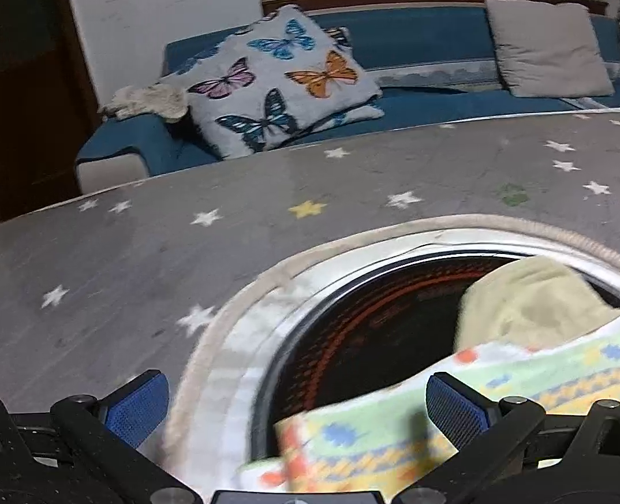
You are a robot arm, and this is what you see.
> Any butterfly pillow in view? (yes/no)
yes
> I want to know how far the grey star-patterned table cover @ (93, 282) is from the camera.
Somewhere near 29.0 centimeters.
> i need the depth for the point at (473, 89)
Its depth is about 166.1 centimeters.
